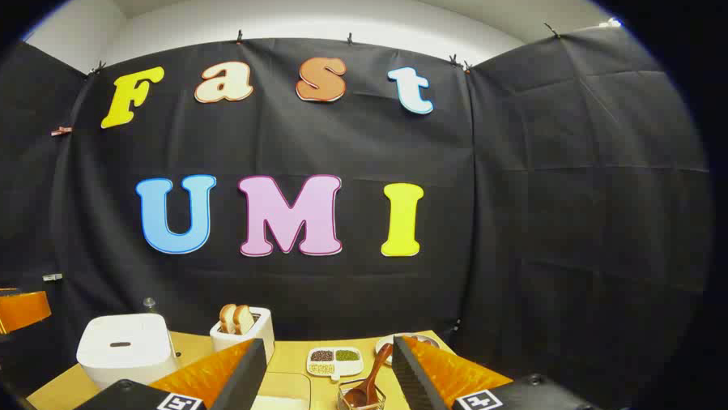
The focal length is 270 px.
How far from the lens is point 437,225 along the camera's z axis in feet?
3.38

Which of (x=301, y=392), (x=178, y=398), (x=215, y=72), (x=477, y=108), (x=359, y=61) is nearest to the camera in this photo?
(x=178, y=398)

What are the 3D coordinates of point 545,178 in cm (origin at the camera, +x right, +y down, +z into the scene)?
(70.4, -13.0, 81.5)

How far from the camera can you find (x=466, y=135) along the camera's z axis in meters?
1.16

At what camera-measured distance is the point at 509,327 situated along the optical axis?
79.9 cm

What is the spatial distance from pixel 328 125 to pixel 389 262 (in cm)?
62.5

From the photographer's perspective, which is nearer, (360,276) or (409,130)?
(360,276)

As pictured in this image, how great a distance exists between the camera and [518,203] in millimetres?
916

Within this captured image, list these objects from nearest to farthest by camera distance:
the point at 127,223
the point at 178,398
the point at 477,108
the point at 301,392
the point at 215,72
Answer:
the point at 178,398 → the point at 301,392 → the point at 127,223 → the point at 215,72 → the point at 477,108

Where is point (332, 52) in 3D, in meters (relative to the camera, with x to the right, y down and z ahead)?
(-0.113, -0.794, 0.987)

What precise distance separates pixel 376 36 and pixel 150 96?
1.15 m

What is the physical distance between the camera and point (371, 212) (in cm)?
94.7

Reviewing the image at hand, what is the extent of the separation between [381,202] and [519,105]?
811mm

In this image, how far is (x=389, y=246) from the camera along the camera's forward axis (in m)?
0.95

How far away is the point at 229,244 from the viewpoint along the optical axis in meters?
0.78

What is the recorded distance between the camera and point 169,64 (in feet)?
2.27

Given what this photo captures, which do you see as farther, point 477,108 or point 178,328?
point 477,108

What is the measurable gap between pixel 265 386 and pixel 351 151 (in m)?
0.91

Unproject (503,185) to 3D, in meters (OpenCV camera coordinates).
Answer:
(0.598, -0.102, 0.996)

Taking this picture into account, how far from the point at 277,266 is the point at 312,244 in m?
0.15

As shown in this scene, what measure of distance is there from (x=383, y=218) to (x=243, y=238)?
50.7 cm

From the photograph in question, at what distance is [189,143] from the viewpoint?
0.75 metres

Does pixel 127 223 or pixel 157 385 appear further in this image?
pixel 127 223
